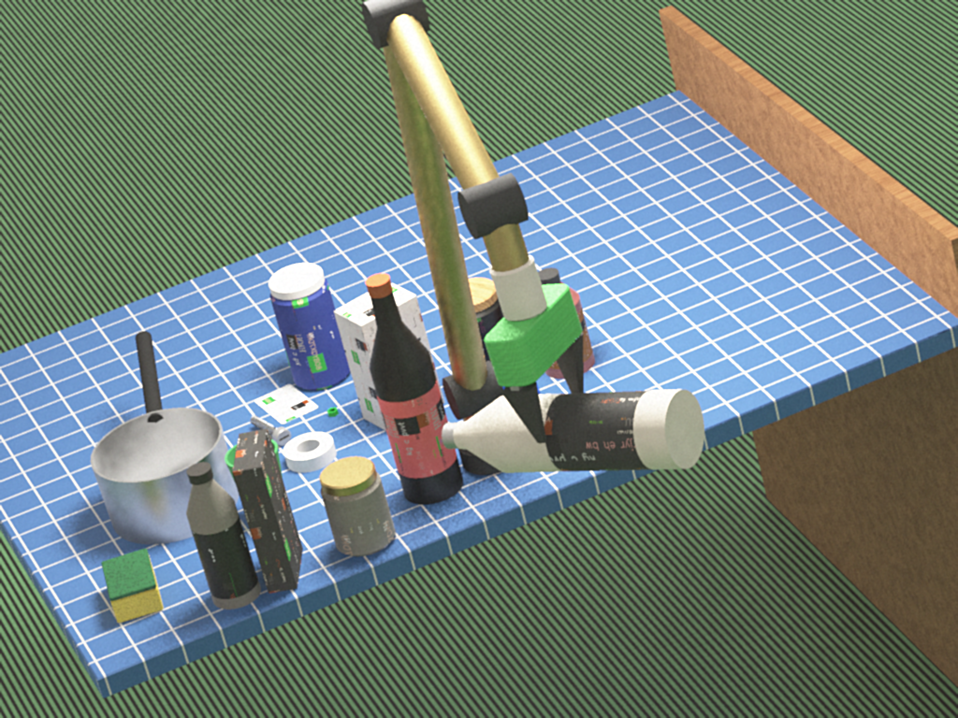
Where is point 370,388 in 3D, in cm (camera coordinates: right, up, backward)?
(-13.7, -3.7, -498.3)

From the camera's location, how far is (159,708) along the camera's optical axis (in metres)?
5.888

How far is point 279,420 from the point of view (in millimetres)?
5090

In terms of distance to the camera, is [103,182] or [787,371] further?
[103,182]

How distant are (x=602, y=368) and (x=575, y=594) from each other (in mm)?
946

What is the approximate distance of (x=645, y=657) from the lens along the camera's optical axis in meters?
5.718

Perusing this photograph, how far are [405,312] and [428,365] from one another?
0.210m

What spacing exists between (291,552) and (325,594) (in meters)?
0.065

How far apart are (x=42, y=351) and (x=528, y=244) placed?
684mm

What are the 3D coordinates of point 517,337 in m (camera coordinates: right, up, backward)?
(0.043, 0.024, -4.302)

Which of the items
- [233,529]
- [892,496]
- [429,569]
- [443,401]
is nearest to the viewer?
[233,529]

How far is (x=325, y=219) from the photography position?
7.147 meters

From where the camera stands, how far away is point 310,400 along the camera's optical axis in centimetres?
511.6

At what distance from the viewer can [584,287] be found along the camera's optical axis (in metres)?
5.215

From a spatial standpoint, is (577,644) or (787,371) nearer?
(787,371)

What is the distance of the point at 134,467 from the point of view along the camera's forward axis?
5004 mm

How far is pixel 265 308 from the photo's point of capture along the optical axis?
5.365 metres
